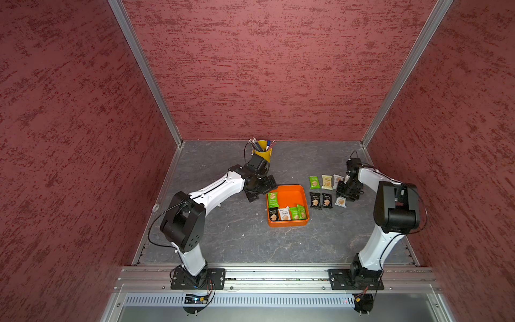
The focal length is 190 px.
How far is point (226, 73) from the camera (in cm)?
92.6
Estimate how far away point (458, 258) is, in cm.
67.4
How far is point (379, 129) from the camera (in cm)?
112.9
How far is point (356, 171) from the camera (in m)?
0.751
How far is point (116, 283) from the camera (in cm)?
74.5
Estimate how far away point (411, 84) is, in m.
0.889
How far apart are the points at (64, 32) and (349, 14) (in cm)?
93.0
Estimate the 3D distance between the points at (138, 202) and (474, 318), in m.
1.307
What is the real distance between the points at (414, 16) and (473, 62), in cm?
28.8
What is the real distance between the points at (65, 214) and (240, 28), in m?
0.857
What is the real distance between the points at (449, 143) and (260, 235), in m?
0.814
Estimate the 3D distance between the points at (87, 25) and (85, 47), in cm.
6.8
